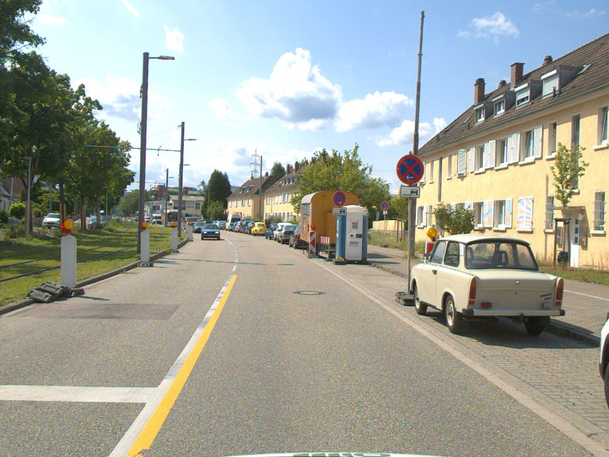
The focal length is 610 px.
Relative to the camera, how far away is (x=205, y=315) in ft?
34.7

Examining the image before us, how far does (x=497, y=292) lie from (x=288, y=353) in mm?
3070

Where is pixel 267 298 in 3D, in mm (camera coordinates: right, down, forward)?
(-804, 1432, 13172)

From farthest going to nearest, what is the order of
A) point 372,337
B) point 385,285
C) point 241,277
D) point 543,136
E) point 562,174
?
point 543,136 > point 562,174 > point 241,277 > point 385,285 > point 372,337

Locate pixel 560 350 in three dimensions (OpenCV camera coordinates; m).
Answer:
(3.29, 1.50, 7.88)

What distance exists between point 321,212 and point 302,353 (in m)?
22.2

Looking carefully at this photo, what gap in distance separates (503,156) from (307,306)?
22015 mm

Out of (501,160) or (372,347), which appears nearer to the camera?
(372,347)

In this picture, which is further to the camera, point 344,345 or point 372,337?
point 372,337

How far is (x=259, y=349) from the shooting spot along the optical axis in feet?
25.6

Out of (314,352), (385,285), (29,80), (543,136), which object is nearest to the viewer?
(314,352)

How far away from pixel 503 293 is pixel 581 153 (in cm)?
1416

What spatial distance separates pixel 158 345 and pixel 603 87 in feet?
62.3

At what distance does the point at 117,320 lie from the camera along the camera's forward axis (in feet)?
31.9

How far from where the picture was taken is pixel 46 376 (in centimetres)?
612

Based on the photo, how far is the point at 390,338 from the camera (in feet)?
28.2

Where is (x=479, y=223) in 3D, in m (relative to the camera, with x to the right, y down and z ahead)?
(9.48, -0.25, 33.25)

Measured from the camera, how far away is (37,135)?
1592 inches

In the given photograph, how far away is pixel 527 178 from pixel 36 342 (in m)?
24.0

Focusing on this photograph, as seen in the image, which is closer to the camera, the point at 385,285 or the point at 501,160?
the point at 385,285

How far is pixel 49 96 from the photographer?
31659 mm

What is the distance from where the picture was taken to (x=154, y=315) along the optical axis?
10.5 metres

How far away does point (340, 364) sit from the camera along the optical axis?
6.94 meters
